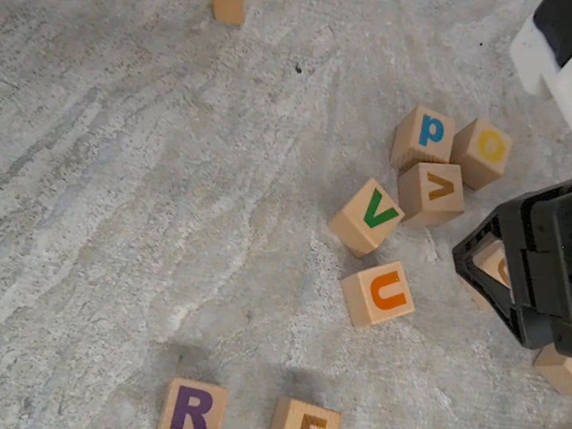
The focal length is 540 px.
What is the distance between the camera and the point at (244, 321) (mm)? 309
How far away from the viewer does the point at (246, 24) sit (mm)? 358
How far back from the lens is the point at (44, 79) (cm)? 31.6
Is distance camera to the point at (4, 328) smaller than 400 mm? Yes
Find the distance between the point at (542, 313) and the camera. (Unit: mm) 238
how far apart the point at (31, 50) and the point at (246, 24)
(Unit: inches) 5.0
